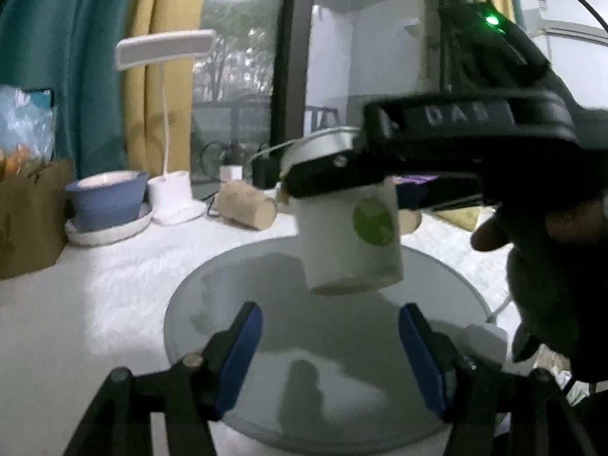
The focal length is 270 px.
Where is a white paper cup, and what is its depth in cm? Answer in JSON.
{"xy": [348, 231], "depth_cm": 12.7}
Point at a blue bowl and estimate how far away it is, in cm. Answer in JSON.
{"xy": [108, 199], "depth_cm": 30.1}
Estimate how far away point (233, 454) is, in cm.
10.3
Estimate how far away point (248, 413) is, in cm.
12.9
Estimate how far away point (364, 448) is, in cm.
11.3
